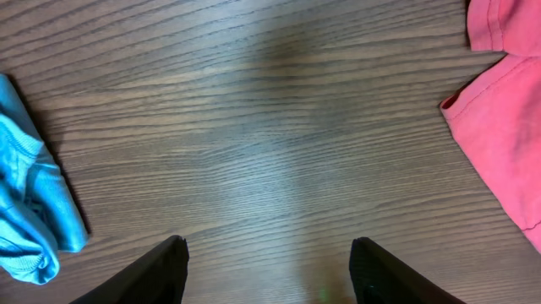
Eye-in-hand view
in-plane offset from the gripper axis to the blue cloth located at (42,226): left 22.2 centimetres; down 10.7 centimetres
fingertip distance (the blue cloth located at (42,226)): 28.2 centimetres
